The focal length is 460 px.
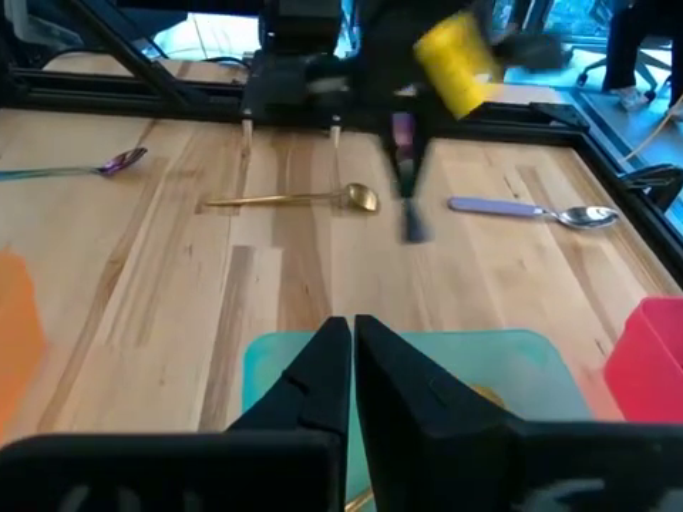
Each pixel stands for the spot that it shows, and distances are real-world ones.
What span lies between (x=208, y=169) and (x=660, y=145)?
2.96m

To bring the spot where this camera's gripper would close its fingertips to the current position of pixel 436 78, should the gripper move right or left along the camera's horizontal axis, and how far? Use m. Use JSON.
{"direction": "right", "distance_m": 0.046}

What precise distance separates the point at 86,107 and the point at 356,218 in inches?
14.55

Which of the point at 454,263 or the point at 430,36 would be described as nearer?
the point at 430,36

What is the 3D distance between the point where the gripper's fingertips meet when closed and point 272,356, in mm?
170

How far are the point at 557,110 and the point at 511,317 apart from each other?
0.39 meters

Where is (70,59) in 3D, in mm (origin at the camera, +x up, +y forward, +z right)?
(285, 638, -392)

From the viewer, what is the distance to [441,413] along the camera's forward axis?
0.207ft

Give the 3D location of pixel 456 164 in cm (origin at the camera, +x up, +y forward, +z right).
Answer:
(10.8, 55.9, 13.4)

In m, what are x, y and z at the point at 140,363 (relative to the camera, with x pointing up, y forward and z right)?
(-0.075, 0.315, -0.141)

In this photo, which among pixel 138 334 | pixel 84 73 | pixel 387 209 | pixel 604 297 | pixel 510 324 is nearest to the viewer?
pixel 138 334

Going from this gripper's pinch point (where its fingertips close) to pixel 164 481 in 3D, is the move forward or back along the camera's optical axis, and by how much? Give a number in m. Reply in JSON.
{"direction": "back", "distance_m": 0.075}

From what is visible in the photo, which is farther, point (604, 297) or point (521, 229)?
point (521, 229)

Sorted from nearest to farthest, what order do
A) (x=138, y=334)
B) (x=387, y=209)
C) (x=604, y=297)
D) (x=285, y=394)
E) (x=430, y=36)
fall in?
(x=285, y=394), (x=430, y=36), (x=138, y=334), (x=604, y=297), (x=387, y=209)

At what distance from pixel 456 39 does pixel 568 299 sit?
0.28m

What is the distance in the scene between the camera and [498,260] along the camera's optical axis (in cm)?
44.4

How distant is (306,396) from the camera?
6.7cm

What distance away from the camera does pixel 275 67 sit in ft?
1.81

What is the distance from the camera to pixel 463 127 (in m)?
0.60

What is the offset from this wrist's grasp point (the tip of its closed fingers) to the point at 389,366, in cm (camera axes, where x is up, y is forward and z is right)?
(0.0, -3.1, 0.6)

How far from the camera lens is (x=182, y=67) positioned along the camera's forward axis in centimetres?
66.9

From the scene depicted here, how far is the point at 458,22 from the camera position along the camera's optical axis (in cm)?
22.0

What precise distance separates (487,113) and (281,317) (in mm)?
438

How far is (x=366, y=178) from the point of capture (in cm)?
51.6

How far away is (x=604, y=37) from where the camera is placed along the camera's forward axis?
336.9 cm

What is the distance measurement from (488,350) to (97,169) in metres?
0.41

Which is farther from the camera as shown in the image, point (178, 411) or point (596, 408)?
point (596, 408)
